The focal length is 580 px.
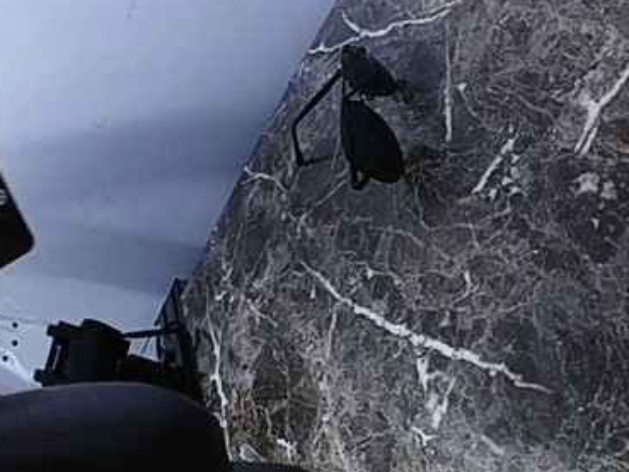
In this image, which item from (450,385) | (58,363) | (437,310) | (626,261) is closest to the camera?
(626,261)

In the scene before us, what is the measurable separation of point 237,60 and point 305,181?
0.853ft

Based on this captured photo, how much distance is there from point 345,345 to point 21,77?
0.525 metres

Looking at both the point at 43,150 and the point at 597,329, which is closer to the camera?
the point at 597,329

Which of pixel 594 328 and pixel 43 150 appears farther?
pixel 43 150

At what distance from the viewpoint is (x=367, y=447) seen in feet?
1.056

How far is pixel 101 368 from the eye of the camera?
0.535 m

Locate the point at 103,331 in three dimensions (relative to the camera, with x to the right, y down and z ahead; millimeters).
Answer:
(-209, 93, 547)

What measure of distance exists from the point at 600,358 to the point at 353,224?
23.9 cm

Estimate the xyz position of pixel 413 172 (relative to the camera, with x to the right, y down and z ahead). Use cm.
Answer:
(6.6, -4.2, 38.6)

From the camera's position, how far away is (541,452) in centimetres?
22.2

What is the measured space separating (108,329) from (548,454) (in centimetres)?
45.0

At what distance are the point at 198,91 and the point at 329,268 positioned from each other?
376 millimetres

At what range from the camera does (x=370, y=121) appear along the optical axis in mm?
392

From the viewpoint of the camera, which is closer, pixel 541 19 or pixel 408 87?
pixel 541 19

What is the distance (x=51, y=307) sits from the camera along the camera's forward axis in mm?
744

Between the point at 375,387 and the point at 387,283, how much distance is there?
0.067 metres

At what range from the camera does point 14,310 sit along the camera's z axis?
0.729m

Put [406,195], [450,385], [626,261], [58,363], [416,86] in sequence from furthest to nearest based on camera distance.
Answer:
[58,363]
[416,86]
[406,195]
[450,385]
[626,261]

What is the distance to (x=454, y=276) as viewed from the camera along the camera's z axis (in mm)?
314

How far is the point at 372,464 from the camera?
0.312m

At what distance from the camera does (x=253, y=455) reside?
1.412ft

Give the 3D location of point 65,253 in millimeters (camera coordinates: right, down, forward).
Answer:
(-329, 22, 727)
